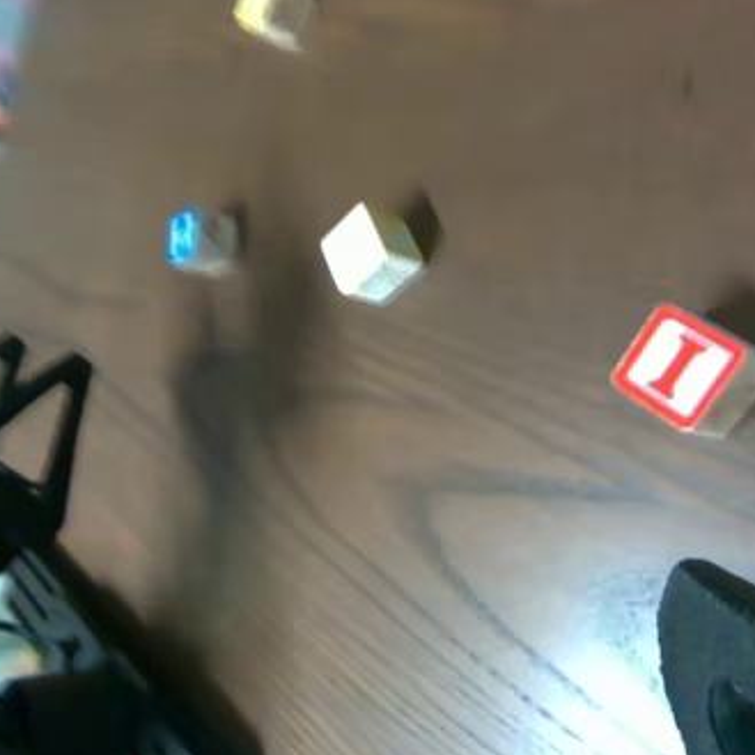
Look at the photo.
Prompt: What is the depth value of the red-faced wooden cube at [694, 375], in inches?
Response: The depth of the red-faced wooden cube at [694, 375] is 8.6 in.

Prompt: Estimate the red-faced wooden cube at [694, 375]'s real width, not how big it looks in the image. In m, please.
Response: The real width of the red-faced wooden cube at [694, 375] is roughly 0.041 m.

